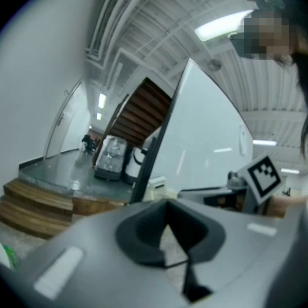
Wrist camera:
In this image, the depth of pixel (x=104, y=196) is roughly 145.8 cm.
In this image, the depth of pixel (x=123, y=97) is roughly 271.8 cm.
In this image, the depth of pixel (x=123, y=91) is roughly 244.0 cm.
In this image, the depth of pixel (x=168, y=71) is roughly 150.2 cm.
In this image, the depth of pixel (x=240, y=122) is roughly 60.0 cm.
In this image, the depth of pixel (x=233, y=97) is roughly 140.8 cm.
